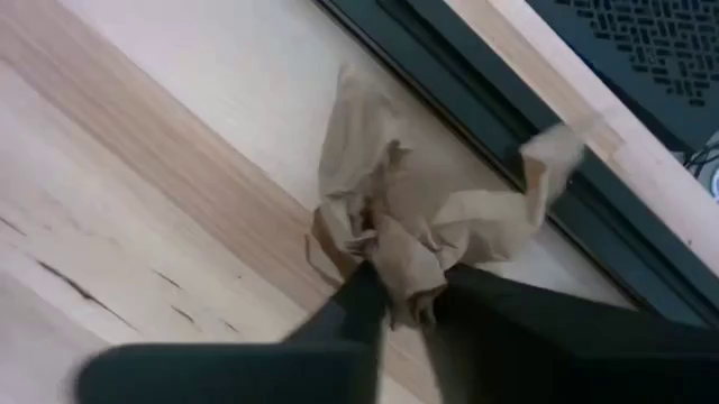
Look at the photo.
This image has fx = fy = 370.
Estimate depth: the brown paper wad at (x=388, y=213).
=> about 0.115 metres
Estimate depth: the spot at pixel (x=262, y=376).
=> about 0.036 metres
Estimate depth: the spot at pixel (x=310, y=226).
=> about 0.128 metres
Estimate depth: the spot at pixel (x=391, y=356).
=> about 0.137 metres
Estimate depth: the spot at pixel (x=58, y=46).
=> about 0.117 metres
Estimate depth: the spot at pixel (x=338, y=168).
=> about 0.118 metres
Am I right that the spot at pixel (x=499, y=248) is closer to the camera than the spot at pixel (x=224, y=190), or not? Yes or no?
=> yes
